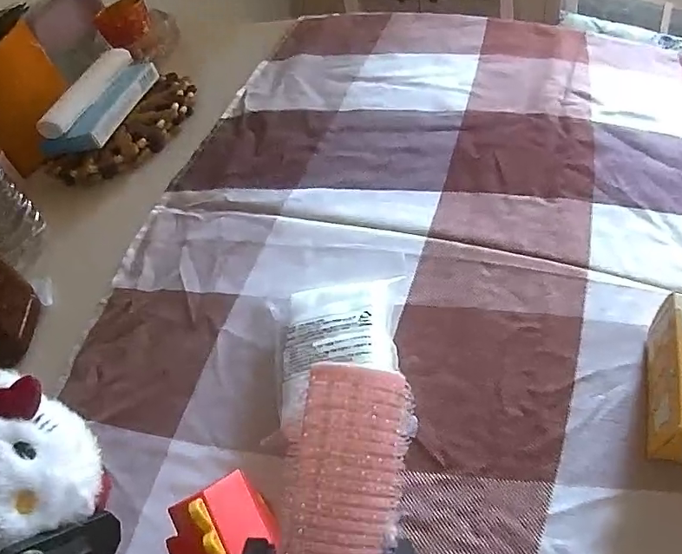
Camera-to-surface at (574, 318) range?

300 mm

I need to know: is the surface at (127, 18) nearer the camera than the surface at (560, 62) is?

no

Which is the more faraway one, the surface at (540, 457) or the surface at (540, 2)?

the surface at (540, 2)

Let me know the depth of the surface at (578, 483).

241 mm

